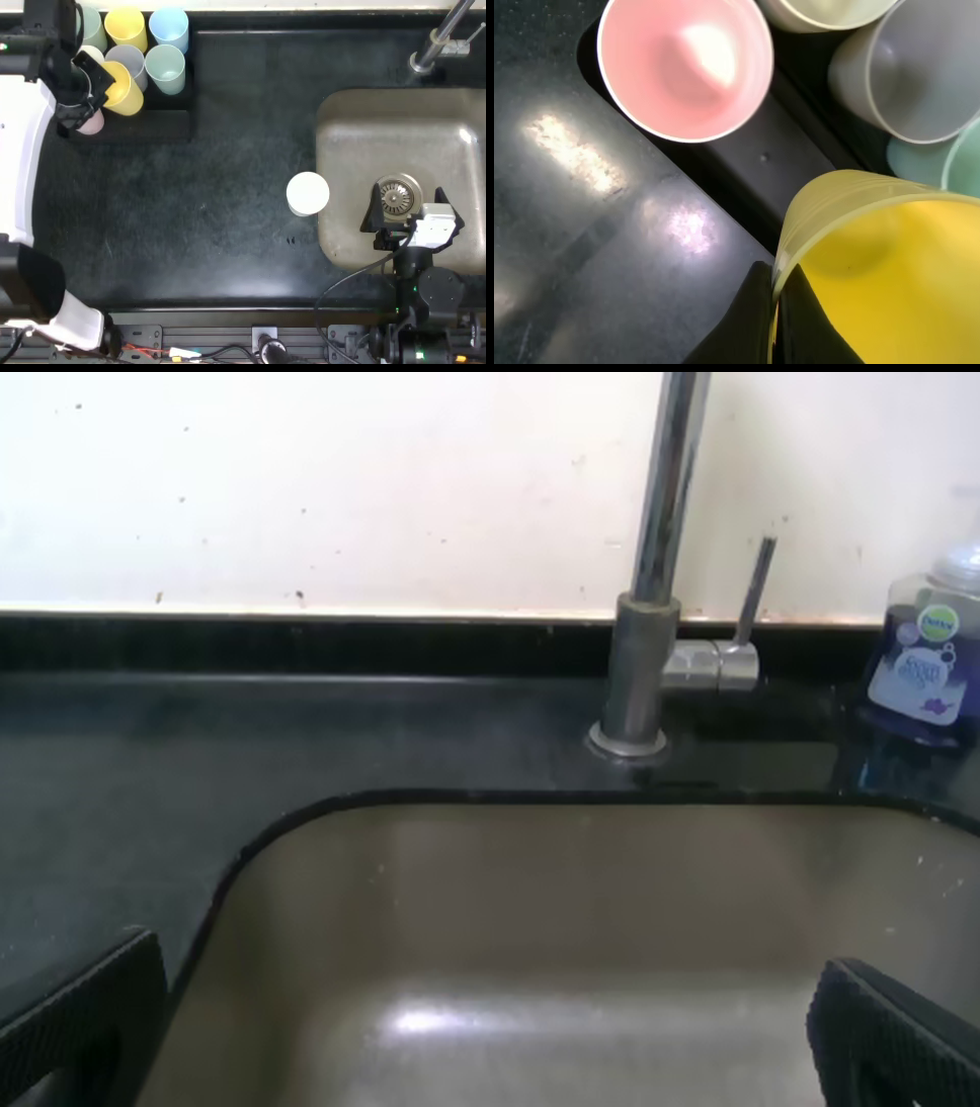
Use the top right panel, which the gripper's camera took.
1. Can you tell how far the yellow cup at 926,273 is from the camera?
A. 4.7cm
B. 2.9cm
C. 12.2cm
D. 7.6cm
C
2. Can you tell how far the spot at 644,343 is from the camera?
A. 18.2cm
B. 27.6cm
B
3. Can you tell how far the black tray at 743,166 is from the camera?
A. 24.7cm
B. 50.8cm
A
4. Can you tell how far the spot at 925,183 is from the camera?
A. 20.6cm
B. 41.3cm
A
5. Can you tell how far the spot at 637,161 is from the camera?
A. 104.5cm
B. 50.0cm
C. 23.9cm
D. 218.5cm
C
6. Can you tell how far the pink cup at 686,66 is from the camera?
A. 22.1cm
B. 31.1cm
A
